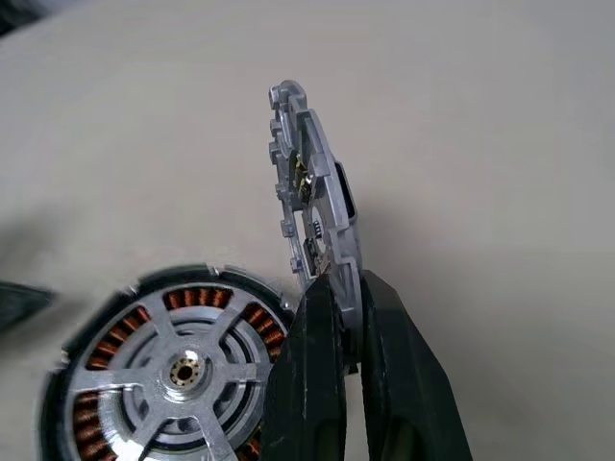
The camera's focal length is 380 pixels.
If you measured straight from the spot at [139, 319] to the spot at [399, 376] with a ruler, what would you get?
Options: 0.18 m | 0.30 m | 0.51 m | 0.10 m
0.10 m
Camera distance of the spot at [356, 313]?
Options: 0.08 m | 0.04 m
0.08 m
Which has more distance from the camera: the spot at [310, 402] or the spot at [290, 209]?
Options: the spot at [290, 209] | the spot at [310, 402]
the spot at [290, 209]
